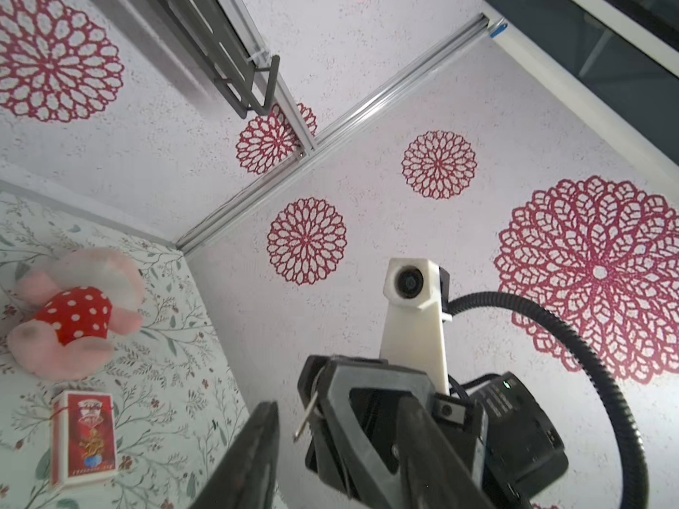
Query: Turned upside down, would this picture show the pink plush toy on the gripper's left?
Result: no
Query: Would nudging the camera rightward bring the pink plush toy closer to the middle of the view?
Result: no
